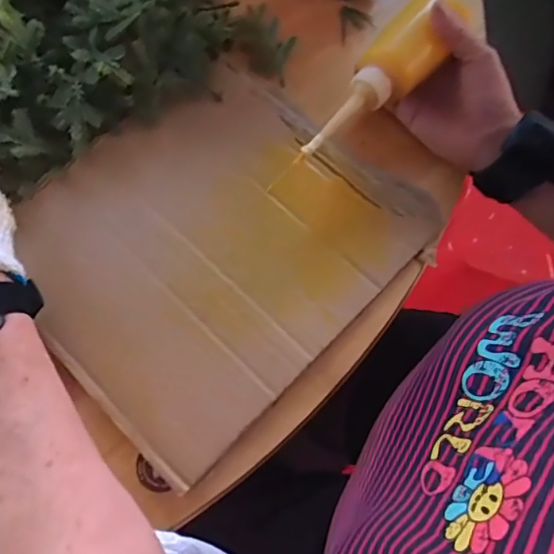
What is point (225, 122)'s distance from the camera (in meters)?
0.453

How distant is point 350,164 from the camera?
44.7cm

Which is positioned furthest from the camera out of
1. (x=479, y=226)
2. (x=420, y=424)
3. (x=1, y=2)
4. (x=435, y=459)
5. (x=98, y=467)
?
(x=479, y=226)

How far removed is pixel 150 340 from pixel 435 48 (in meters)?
0.303

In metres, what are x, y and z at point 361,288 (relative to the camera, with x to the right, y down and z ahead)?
(0.063, 0.008, 0.406)

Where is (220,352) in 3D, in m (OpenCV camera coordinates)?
(-0.040, 0.054, 0.382)

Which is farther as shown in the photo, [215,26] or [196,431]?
[215,26]

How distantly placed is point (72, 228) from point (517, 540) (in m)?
0.347

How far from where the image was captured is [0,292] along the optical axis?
0.306m

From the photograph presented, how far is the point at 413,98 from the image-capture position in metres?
0.439

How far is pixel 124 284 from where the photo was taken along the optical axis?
399 millimetres

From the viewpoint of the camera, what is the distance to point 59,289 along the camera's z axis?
1.284 feet

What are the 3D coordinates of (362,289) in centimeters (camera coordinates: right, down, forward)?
(6.4, 0.9, 40.5)

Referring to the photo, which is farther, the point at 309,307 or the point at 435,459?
the point at 309,307

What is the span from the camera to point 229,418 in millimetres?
365

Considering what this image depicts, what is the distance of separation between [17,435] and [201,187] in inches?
9.10

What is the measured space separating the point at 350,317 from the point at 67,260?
0.704 feet

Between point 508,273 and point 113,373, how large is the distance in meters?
0.558

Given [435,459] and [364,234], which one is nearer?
[435,459]

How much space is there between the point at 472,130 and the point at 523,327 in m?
0.167

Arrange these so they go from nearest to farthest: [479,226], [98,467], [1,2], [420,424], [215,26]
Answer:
[98,467] → [420,424] → [1,2] → [215,26] → [479,226]

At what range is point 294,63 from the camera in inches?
18.84

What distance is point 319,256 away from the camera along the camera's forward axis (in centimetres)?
41.4
